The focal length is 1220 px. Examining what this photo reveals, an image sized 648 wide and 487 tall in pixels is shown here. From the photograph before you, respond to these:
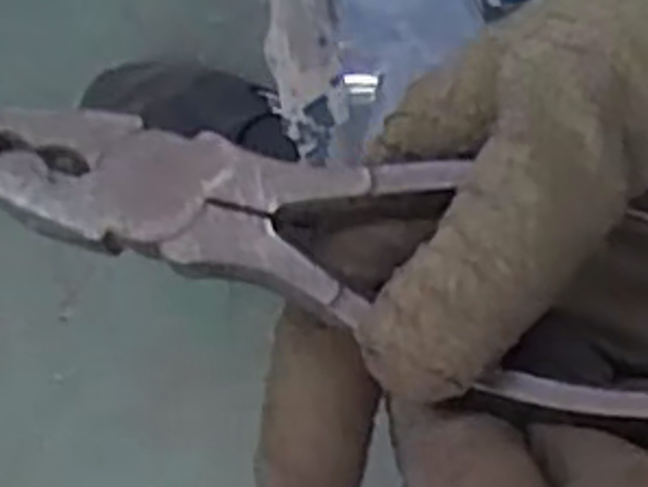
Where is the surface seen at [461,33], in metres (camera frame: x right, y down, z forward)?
(0.041, -0.062, 0.362)

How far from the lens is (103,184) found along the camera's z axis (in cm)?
24.9

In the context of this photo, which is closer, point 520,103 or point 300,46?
point 520,103

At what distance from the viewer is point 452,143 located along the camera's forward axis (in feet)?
0.822

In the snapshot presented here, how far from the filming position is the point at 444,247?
0.217 m

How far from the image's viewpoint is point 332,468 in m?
0.234

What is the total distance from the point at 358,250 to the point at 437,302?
0.130 feet

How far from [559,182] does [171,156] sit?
0.080 meters

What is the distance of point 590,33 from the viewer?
22.0cm

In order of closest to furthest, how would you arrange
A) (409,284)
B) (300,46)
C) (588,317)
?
(409,284) < (588,317) < (300,46)

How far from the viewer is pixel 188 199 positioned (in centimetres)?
24.5

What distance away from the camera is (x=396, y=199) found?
9.67 inches

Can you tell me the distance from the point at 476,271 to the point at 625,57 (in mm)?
47

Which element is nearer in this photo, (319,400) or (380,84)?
(319,400)

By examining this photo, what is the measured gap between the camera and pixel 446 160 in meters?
0.246

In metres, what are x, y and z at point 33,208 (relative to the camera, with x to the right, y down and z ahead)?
(-0.058, -0.007, 0.249)

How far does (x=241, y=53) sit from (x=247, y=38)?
11mm

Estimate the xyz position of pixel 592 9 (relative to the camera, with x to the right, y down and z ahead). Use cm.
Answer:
(4.9, -4.3, 22.5)

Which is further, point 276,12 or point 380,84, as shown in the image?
point 276,12

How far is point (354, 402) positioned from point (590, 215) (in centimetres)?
5.9

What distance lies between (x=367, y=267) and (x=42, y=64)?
64.7cm

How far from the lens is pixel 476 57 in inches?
9.80

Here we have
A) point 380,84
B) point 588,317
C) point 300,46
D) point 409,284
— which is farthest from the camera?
point 300,46
